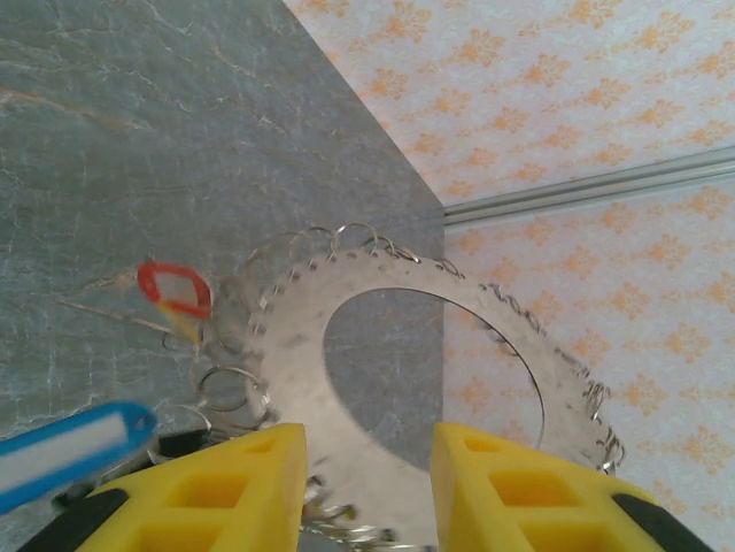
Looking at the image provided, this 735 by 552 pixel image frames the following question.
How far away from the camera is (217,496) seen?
0.074m

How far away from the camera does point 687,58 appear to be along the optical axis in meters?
0.530

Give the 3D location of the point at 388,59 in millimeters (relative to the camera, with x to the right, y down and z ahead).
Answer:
(33, -270, 558)

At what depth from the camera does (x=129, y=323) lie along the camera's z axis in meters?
0.281

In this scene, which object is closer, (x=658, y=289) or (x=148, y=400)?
(x=148, y=400)

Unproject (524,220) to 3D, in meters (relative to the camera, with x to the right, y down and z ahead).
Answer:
(0.296, -0.104, 0.822)

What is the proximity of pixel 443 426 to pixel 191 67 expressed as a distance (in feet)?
1.180

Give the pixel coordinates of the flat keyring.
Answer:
[301,346]

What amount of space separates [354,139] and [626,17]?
328mm

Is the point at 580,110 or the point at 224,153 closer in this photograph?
the point at 224,153

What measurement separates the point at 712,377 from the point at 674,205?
267mm

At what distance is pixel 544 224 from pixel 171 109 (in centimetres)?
66.2

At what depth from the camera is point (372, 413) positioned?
0.528m

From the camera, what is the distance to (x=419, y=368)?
66.1 centimetres

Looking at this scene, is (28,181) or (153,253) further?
(153,253)

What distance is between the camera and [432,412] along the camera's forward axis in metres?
0.681

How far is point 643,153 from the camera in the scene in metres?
0.696

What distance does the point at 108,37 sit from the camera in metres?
0.292
